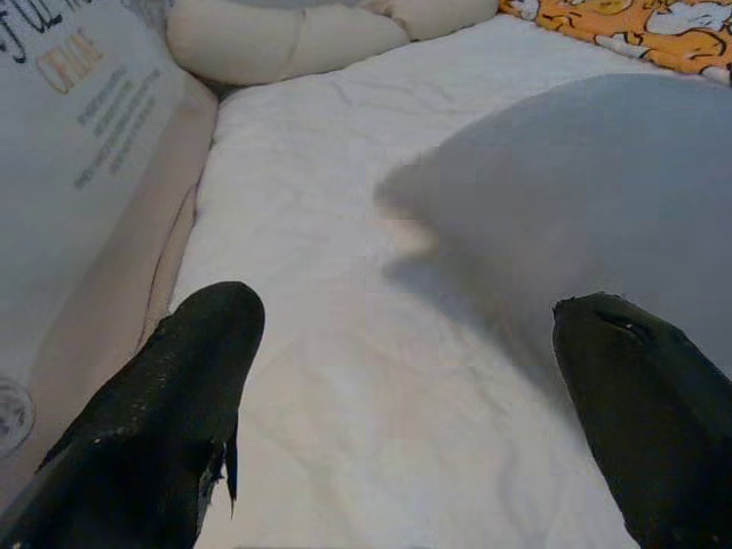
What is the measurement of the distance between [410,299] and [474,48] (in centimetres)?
69.8

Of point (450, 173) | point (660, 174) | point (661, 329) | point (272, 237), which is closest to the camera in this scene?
point (661, 329)

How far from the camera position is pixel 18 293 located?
354 millimetres

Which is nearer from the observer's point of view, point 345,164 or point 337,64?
point 345,164

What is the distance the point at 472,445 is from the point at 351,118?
598 millimetres

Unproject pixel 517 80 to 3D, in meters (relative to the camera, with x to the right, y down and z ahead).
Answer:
(0.243, -0.323, 0.757)

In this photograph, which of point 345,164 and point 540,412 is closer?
point 540,412

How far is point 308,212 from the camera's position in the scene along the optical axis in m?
0.560

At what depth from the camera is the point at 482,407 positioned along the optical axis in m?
0.318

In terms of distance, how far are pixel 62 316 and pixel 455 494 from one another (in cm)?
33.9

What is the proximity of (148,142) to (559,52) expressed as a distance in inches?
27.34

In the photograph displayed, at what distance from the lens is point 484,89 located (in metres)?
0.754

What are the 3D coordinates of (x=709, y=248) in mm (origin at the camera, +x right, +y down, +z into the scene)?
(169, -15, 230)

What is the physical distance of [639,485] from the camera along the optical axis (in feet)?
0.236

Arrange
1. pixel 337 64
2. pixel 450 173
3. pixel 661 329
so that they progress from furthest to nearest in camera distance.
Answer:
pixel 337 64
pixel 450 173
pixel 661 329

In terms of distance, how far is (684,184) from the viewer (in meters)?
0.249

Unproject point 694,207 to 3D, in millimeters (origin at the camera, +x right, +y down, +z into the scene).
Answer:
(169, -37, 241)

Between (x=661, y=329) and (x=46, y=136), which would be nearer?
(x=661, y=329)

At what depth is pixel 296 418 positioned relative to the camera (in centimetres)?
34.0

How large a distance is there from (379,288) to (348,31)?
29.59 inches

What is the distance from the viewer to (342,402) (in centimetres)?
34.3

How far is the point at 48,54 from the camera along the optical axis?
0.505 metres

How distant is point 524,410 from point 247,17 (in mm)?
925
